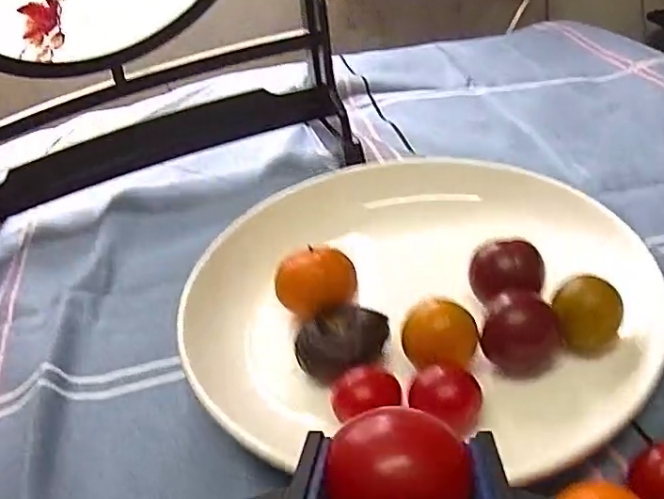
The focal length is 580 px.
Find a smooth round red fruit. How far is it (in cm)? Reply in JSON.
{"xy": [398, 487], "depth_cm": 10.2}
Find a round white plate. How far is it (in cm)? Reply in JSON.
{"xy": [406, 196], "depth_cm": 38.3}
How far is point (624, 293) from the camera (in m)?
0.297
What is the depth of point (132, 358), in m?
0.311
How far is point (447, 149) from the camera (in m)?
0.482
